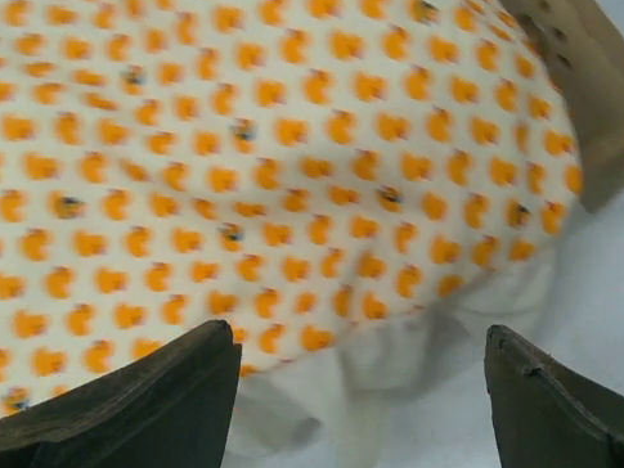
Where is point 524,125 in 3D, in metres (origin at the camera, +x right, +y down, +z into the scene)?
(0.109, -0.056, 0.279)

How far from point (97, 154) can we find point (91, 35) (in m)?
0.07

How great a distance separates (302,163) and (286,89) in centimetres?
3.6

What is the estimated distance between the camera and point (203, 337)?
12.9 centimetres

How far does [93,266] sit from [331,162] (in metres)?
0.14

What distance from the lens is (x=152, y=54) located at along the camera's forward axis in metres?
0.31

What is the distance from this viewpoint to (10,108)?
0.30 metres

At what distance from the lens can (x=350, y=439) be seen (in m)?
0.29

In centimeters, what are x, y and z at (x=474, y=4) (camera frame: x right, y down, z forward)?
(8.8, -12.3, 29.9)

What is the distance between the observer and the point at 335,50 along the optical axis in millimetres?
271

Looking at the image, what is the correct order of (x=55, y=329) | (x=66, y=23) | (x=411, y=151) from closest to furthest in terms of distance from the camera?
(x=411, y=151)
(x=55, y=329)
(x=66, y=23)

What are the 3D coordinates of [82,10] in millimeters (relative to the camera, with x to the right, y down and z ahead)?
(-125, -123, 331)

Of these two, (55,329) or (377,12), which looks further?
(55,329)

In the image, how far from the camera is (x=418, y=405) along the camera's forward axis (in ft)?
1.31

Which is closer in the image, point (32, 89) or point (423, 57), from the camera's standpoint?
point (423, 57)

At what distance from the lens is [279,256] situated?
0.30 metres

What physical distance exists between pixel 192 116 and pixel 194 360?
0.20 m

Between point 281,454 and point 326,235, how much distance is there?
20.4 cm

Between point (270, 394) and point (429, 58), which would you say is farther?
point (270, 394)

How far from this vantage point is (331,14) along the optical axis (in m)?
0.27

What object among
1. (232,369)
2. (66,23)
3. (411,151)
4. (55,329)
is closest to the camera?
(232,369)

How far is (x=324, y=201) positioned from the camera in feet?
0.96

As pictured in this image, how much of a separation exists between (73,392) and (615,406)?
3.53 inches
